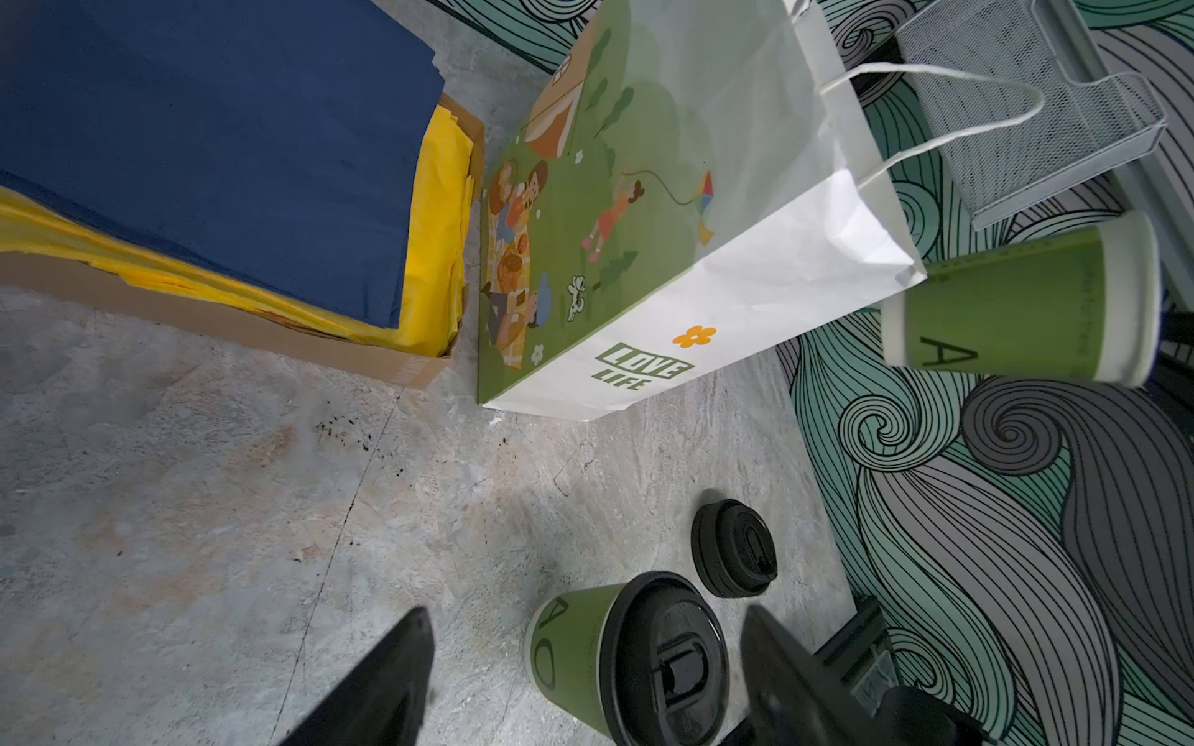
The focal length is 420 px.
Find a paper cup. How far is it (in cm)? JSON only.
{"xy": [627, 661], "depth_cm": 20.9}
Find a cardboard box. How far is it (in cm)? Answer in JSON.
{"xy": [93, 293], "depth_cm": 19.7}
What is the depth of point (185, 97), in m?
0.22
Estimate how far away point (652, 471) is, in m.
0.43
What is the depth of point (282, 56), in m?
0.25
